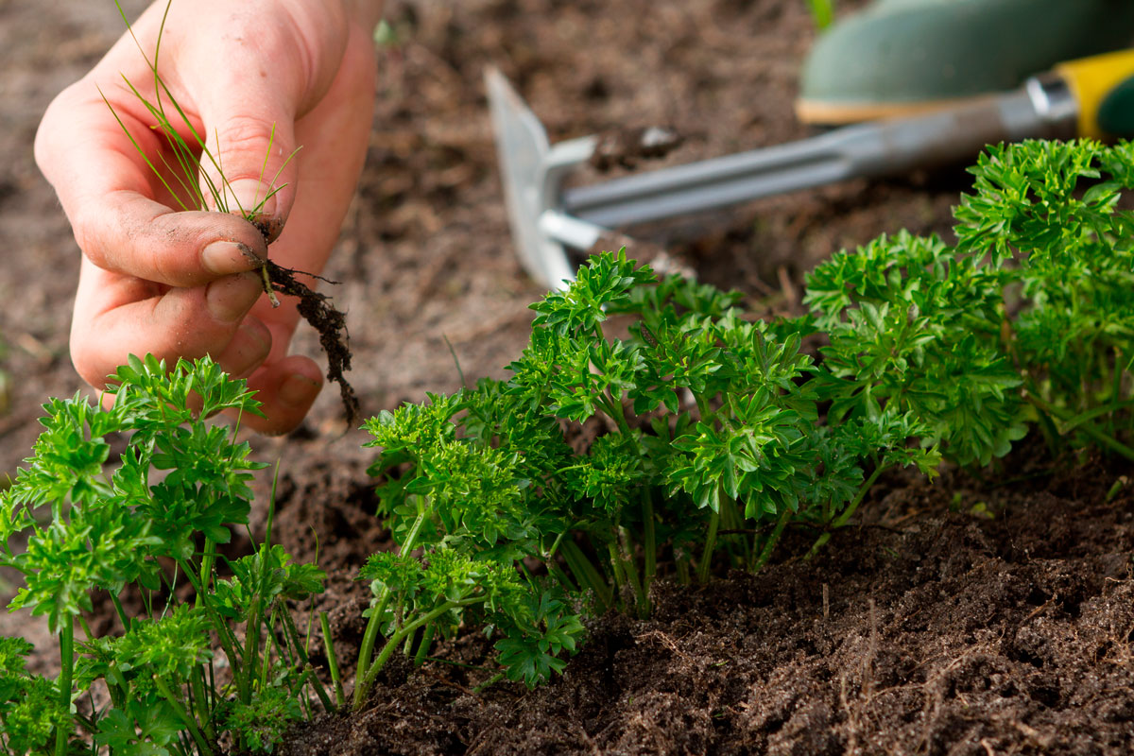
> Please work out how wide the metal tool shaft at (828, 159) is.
2.0 cm
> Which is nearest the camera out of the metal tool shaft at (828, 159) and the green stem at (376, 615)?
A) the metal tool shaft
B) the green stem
B)
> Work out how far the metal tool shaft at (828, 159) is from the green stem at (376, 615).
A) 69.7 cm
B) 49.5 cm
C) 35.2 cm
C)
